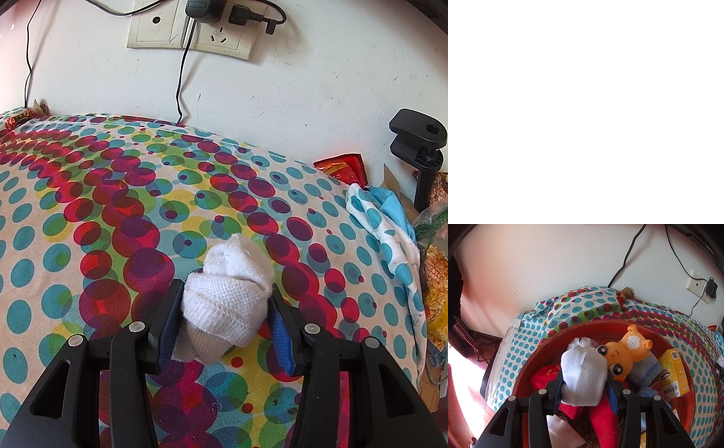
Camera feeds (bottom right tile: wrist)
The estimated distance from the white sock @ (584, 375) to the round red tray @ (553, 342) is 0.109 m.
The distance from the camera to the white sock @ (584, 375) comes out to 0.085 m.
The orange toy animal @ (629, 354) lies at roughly 0.122 m from the camera.
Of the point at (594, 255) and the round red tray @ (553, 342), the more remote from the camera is the point at (594, 255).
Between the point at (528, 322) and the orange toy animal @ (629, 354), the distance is 0.468 m.
